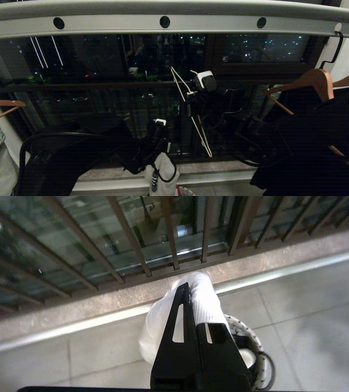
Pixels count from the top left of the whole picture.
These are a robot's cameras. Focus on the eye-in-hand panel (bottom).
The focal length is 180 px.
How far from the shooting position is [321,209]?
2.384ft

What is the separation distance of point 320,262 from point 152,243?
1.003 metres

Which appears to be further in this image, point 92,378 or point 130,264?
point 92,378

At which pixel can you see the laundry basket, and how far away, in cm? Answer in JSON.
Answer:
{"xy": [258, 349], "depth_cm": 70.2}

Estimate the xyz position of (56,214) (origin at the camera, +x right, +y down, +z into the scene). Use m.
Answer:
(-0.323, -0.220, 0.499)

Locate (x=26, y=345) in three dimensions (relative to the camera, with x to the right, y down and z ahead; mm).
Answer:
(-931, 323, 1128)

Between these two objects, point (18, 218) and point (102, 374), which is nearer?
point (18, 218)

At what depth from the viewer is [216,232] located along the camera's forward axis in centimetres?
74.8

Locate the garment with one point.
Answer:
(204, 299)

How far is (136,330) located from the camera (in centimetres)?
111.8

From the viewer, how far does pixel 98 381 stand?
105.4cm

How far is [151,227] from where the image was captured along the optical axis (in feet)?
2.068

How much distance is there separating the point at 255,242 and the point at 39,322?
112.7 cm

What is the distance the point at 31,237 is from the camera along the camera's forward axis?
53.6 cm

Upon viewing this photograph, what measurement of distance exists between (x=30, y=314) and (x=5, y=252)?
470mm

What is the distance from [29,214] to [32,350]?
1.000 meters

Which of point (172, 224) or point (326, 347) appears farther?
point (326, 347)

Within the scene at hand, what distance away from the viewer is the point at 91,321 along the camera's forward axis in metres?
1.078

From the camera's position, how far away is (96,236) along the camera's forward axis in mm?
608
